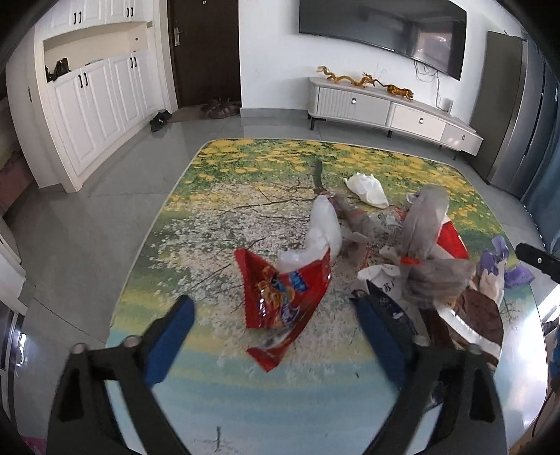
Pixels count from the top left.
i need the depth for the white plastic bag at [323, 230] Approx. 19.6 centimeters.
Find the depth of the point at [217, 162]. Approx. 33.2 centimeters.
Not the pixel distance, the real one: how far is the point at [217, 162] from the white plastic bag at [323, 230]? Approx. 22.8 centimeters.
